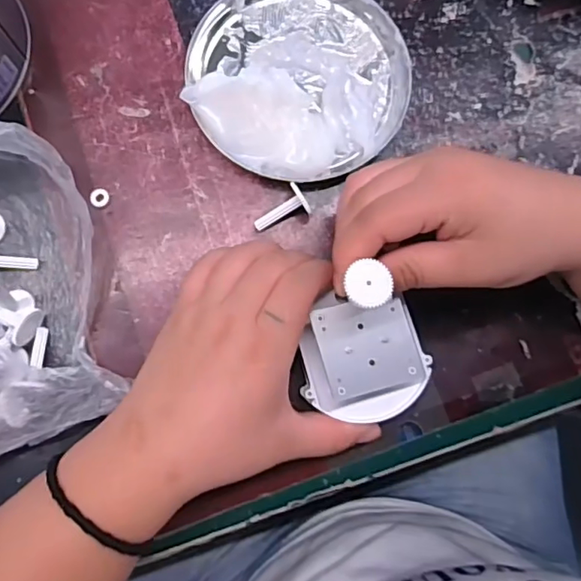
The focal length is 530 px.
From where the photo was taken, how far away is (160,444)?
230 millimetres

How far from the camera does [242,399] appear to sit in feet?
0.774

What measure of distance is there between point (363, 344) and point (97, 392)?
13.4 cm

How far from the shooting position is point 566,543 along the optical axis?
50.6cm

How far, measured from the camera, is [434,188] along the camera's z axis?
223 mm

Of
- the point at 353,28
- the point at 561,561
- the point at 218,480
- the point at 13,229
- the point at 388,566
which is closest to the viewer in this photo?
the point at 218,480

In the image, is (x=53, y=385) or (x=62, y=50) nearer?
(x=53, y=385)

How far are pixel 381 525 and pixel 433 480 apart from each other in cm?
10.5

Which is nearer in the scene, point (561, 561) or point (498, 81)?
point (498, 81)

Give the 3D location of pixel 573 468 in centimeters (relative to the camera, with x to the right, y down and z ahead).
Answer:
(41.2, 25.4, 85.0)

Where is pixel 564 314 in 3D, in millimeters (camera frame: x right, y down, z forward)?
(151, 11, 311)

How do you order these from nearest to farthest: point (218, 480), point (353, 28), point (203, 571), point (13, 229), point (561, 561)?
1. point (218, 480)
2. point (13, 229)
3. point (353, 28)
4. point (203, 571)
5. point (561, 561)

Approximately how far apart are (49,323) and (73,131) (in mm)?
111

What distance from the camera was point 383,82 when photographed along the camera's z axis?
12.34 inches

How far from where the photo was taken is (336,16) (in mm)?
316

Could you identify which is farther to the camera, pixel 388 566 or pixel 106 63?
pixel 388 566

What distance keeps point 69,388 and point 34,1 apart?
231 millimetres

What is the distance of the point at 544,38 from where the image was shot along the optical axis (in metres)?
0.327

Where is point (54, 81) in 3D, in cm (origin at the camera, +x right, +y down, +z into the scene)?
(-14.1, -12.4, 29.6)

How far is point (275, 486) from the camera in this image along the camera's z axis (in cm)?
28.9

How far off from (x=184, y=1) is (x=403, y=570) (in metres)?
0.385

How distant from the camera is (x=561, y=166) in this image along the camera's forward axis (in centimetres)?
32.0

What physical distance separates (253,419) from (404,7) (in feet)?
0.859
